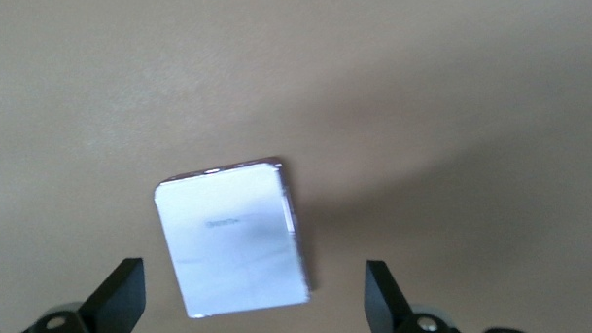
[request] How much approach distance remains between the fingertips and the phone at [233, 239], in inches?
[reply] 1.9
